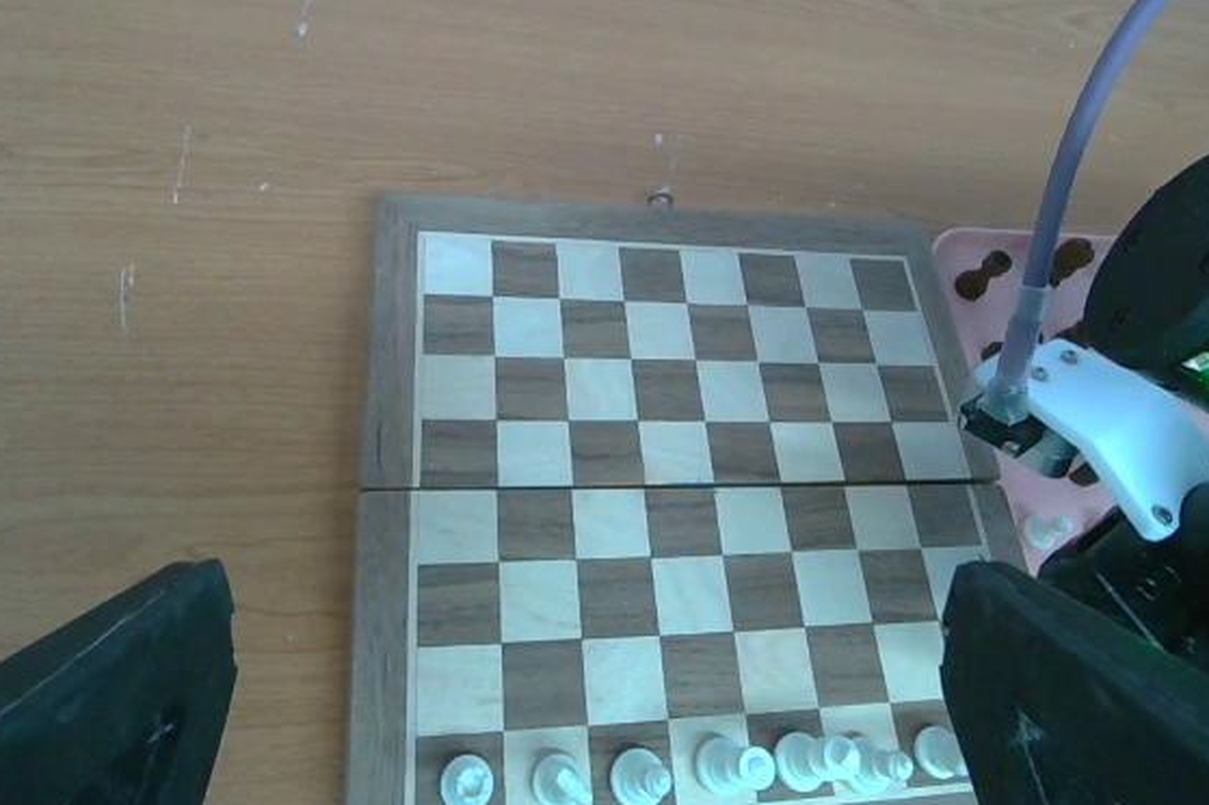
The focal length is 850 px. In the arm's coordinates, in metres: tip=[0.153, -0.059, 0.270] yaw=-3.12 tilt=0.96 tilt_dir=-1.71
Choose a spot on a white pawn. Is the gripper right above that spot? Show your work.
White pawn: pixel (729, 767)
Where the gripper would land: (447, 730)
Error right in the picture ≈ 0.102 m
Error up in the picture ≈ -0.011 m
Picture right, in the arm's axes = (cos(yaw), sin(yaw)) = (cos(-3.12), sin(-3.12)) = (-1.000, -0.022)
Picture up, in the arm's axes = (-sin(yaw), cos(yaw)) = (0.022, -1.000)
Move = error right * picture right + error up * picture up = 0.102 * (-1.000, -0.022) + (-0.011) * (0.022, -1.000) = (-0.102, 0.009) m
New position = tip + move = (0.153, -0.059) + (-0.102, 0.009) = (0.051, -0.050) m
Distance to move = sqrt((-0.102)^2 + 0.009^2) = 0.102 m
Lined up (within 0.02 m)? 0.102 >= 0.02, so no
